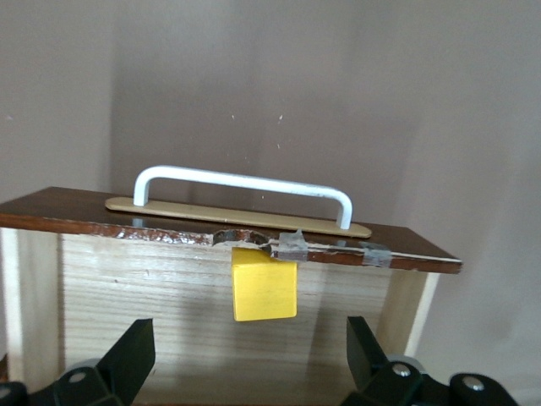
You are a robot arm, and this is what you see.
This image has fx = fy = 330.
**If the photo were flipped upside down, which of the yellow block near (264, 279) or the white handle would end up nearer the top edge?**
the yellow block

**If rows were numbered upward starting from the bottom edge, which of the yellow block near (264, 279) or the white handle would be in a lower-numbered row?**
the yellow block

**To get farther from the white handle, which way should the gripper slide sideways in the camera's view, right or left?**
right

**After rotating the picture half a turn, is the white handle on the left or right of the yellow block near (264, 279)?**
right

